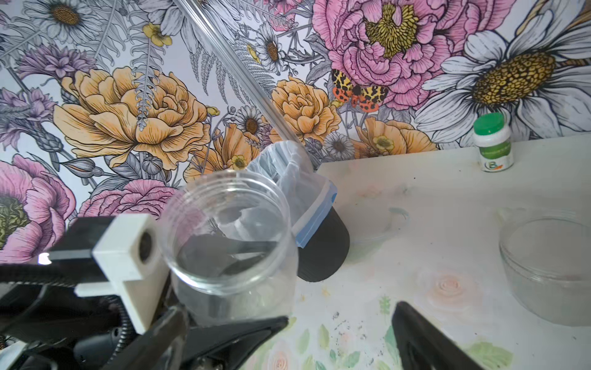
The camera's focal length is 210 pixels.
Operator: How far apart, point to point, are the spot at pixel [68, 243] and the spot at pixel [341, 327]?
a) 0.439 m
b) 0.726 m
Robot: a)
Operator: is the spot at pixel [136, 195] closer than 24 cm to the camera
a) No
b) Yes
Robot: a)
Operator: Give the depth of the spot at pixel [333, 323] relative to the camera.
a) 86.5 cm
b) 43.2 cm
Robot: b)
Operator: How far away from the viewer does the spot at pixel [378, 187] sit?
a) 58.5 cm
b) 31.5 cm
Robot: a)
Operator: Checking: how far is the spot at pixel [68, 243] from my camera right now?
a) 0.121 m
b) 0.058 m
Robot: a)
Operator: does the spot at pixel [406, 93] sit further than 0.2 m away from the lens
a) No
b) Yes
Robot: b)
